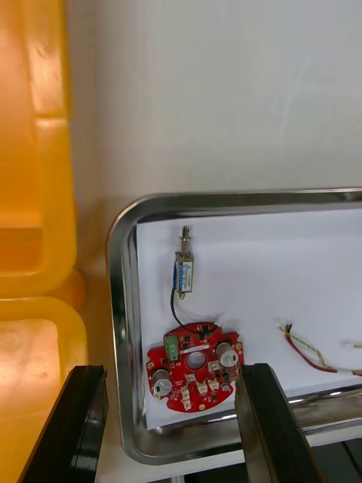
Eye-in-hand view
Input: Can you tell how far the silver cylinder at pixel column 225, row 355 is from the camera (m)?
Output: About 0.258 m.
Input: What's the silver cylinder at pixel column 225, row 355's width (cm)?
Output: About 1.5 cm.
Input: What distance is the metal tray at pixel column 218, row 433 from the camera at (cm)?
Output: About 29.2 cm.
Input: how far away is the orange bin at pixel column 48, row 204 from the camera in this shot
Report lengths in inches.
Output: About 5.9 in.
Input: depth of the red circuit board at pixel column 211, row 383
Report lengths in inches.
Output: About 10.8 in.
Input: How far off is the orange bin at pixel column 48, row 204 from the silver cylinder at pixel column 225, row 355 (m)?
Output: About 0.196 m.
